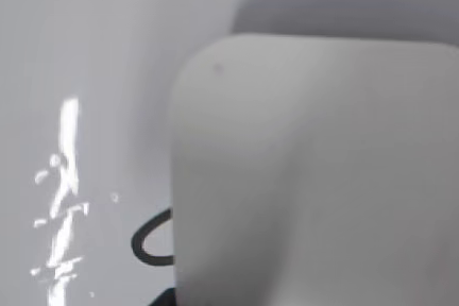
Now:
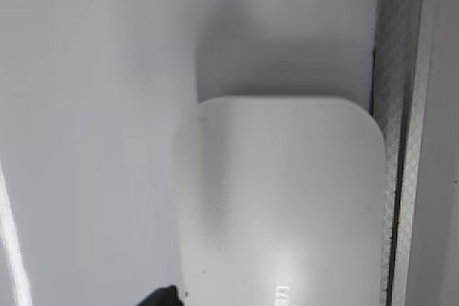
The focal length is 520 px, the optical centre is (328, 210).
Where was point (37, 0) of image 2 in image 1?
out of view
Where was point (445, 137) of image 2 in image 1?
out of view
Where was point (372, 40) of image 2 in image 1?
out of view
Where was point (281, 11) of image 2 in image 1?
out of view
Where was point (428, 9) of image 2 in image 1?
out of view
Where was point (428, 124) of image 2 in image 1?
out of view
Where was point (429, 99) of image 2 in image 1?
out of view
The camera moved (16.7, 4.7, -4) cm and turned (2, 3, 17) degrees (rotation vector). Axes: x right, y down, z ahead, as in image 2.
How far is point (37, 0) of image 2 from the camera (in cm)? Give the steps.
Match in image 1: out of view, so can't triangulate
Estimated depth ≈ 16.4 cm
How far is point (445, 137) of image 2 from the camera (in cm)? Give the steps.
Match in image 1: out of view, so can't triangulate
Estimated depth ≈ 18.0 cm
